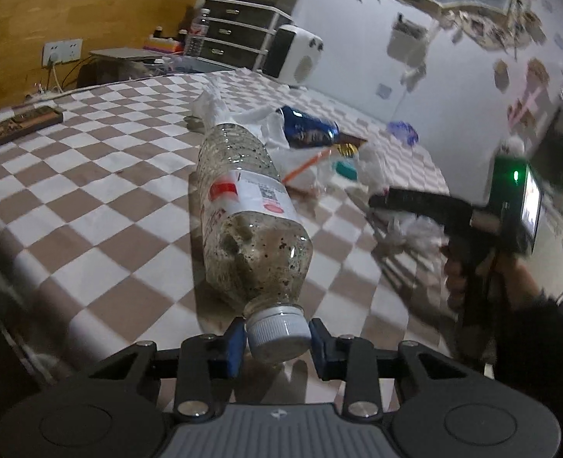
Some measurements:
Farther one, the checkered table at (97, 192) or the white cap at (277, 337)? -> The checkered table.
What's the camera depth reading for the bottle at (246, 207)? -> 6.0in.
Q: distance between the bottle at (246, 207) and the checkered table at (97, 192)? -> 6.6in.
